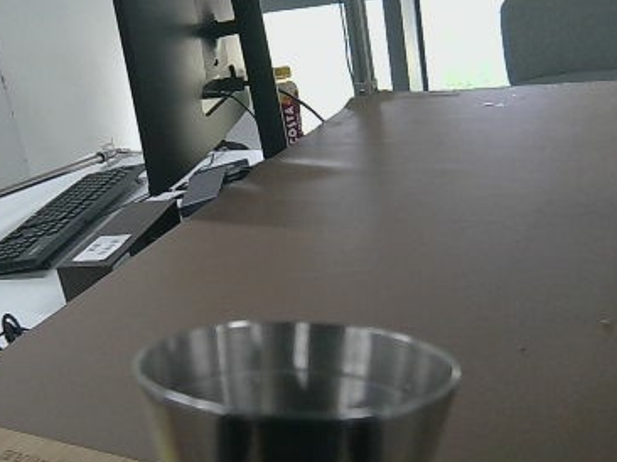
Which sits closer to the camera, the point at [587, 39] or the point at [182, 430], in this frame?
Answer: the point at [182, 430]
Camera distance of the point at [570, 34]? (Unit: inches)
Answer: 86.5 inches
How far does the camera sit from the point at [516, 51]? (Unit: inches)
Answer: 88.4 inches
Which is more close to camera, the point at [413, 135] or the point at [359, 230]?
Answer: the point at [359, 230]
For this image, determine the depth of the point at [294, 179]. (Unit: inches)
Answer: 41.0 inches
how far away is the point at [182, 430] from the point at [359, 230]
(Unit: inches)
Answer: 26.9 inches
